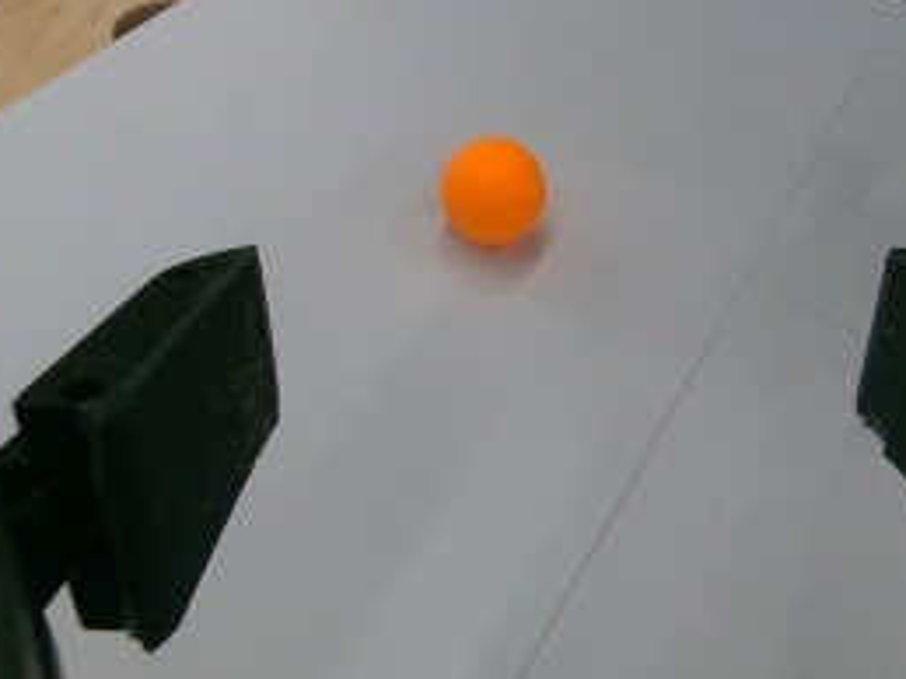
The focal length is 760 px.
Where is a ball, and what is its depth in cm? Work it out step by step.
Position in the image: (491, 190)
Edges: (494, 138), (494, 250)
Apparent size = 250 − 138 = 112 px
Real size ≈ 4.1 cm
Distance = focal length × real size / apparent size = 760 × 4.1 / 112 = 27.8 cm
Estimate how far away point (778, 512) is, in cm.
25.0
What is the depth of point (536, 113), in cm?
34.7
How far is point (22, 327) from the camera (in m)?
0.260
